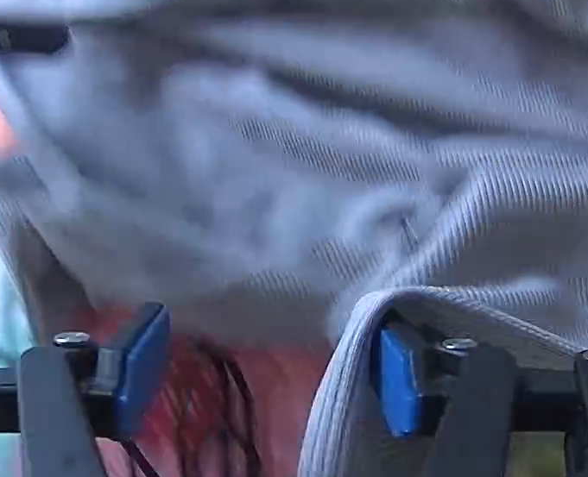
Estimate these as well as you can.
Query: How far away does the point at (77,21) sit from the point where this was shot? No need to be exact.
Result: Around 34 cm.
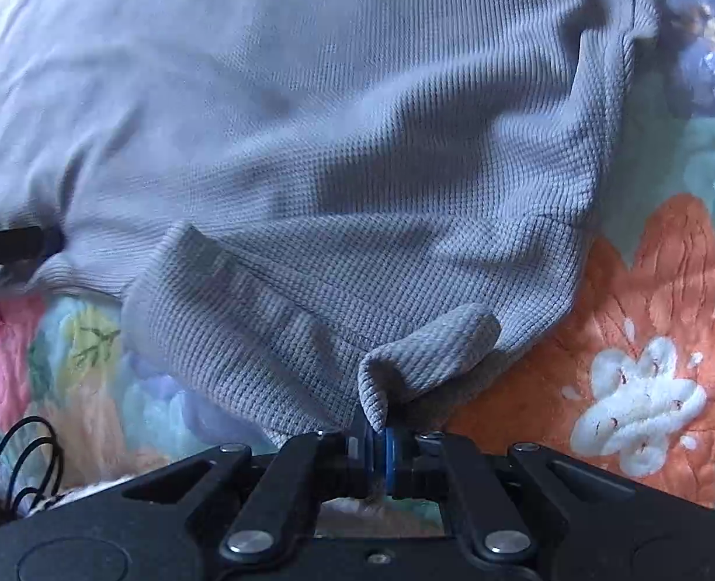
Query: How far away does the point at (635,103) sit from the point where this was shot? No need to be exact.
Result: Around 16 cm.
